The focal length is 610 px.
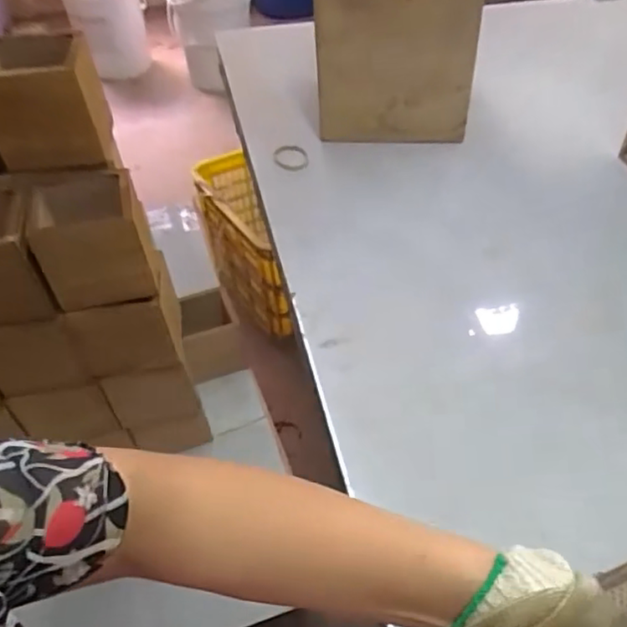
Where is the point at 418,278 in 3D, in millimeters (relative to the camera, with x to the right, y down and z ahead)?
(118, -36, 666)

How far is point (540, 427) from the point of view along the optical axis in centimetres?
50.1

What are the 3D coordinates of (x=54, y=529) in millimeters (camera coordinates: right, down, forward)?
(-130, 111, 312)

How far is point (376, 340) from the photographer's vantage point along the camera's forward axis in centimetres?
59.6

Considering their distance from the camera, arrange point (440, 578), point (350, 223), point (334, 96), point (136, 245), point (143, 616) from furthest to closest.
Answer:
1. point (334, 96)
2. point (350, 223)
3. point (143, 616)
4. point (136, 245)
5. point (440, 578)

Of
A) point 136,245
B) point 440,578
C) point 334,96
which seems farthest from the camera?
point 334,96

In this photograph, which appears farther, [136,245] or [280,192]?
[280,192]

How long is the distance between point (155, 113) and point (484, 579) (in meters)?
2.58

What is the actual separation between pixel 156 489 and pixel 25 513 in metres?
0.07

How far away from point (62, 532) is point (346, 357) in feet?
1.04

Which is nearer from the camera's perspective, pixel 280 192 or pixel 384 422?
pixel 384 422

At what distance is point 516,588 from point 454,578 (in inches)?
1.20

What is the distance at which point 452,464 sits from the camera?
48.8cm

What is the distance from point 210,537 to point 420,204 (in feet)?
1.79

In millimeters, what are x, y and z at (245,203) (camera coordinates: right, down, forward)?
(-185, -305, 1806)

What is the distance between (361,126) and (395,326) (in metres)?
0.38

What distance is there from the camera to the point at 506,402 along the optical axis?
0.52m

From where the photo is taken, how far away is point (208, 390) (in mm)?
868

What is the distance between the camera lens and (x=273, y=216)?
2.539 feet

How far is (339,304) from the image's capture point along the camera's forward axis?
652 mm

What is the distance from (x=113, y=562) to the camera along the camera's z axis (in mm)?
366

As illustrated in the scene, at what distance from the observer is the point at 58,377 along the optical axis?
656 millimetres

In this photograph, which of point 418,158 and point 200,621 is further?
point 418,158
